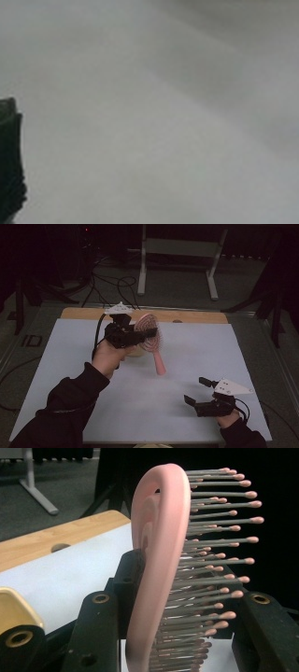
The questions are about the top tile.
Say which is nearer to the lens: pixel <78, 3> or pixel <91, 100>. pixel <91, 100>
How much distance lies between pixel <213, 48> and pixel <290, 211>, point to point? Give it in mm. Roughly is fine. 124
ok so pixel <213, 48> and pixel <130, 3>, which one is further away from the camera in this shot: pixel <130, 3>
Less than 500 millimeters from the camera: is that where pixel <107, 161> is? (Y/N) Y
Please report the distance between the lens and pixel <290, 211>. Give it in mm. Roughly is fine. 203
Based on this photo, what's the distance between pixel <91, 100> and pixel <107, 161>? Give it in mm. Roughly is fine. 49
